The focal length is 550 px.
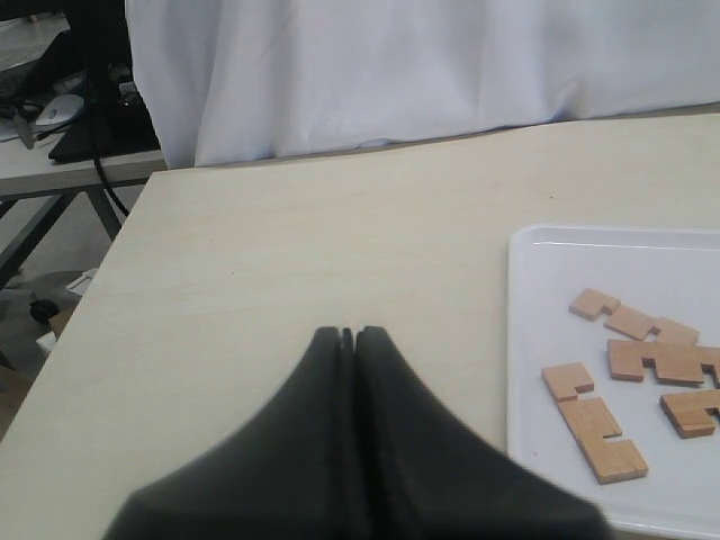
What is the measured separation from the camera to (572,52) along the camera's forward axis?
60.1cm

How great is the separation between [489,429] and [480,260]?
16.6 centimetres

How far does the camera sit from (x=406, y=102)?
2.067 ft

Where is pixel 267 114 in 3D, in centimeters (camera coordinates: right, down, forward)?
(-10.5, -15.2, 64.3)

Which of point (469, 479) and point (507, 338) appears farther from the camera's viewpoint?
point (507, 338)

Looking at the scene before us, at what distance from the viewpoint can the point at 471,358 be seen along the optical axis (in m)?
0.365

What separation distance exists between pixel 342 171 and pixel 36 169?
445mm

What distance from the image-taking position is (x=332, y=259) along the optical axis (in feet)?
1.590

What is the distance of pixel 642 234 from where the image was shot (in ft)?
1.450

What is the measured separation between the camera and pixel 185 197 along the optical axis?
620 mm

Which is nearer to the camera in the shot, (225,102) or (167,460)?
(167,460)

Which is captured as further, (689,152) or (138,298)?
(689,152)

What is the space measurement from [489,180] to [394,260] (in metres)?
0.157

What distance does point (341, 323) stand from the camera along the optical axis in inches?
16.36

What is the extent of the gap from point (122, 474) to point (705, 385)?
13.44 inches

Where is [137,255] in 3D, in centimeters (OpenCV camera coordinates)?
(-21.1, 1.0, 53.3)

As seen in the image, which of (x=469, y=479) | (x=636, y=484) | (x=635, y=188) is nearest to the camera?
(x=469, y=479)

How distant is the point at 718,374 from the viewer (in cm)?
32.4

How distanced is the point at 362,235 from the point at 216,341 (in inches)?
6.56

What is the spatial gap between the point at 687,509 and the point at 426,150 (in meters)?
0.450

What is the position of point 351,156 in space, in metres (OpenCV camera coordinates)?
(-0.008, -0.104, 0.652)

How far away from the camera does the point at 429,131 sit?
0.645m

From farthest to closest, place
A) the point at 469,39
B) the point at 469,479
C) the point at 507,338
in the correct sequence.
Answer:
the point at 469,39, the point at 507,338, the point at 469,479
